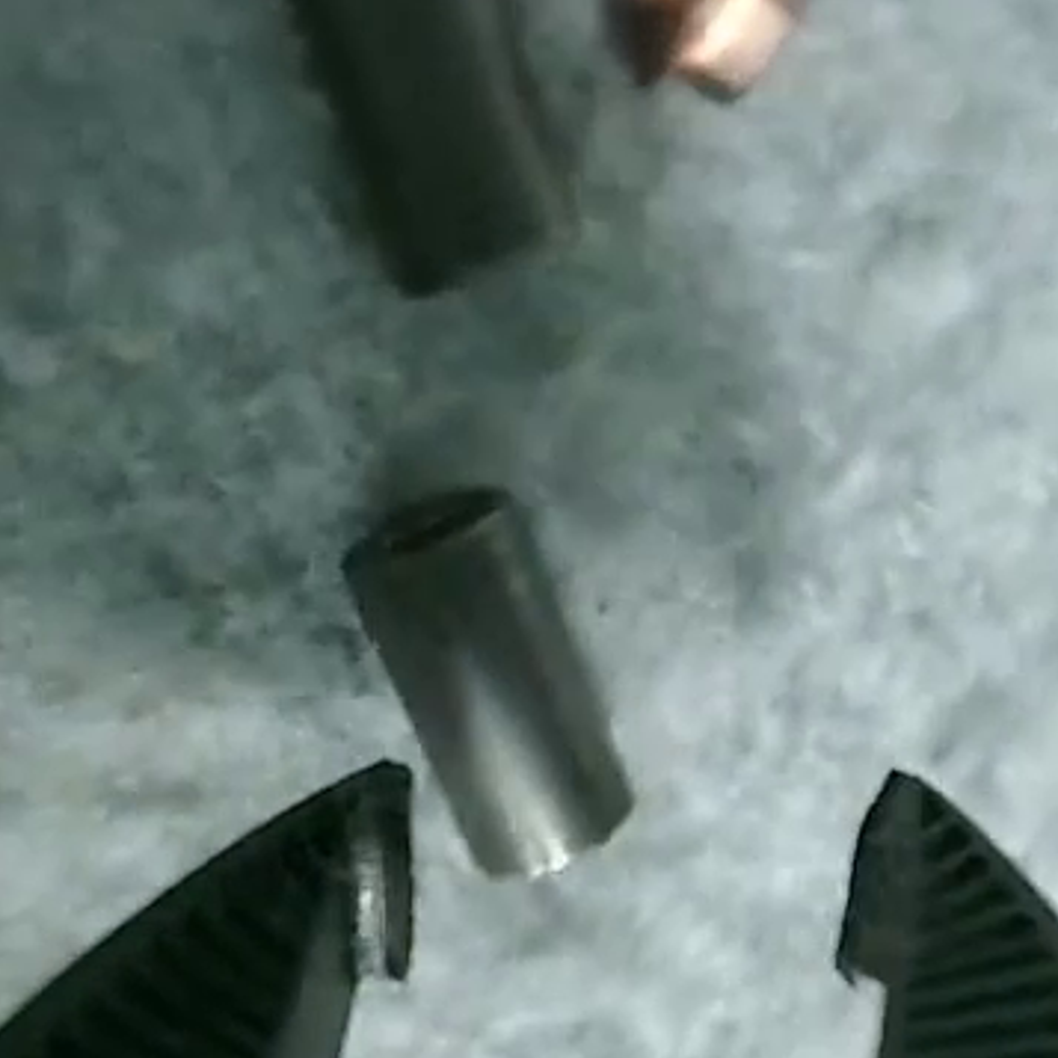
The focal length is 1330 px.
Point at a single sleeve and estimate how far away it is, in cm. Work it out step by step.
Pixel: (493, 680)
Edges: (415, 498), (568, 861)
Size in the image = sqrt((568 - 415)^2 + (861 - 498)^2) = 394 px
Actual size: about 3.9 cm
Distance from the camera = focal length * actual size / size in the image = 1330 * 3.9 / 394 = 13.2 cm
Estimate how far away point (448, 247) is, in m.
0.118
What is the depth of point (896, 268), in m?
0.146
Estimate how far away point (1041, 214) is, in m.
0.149
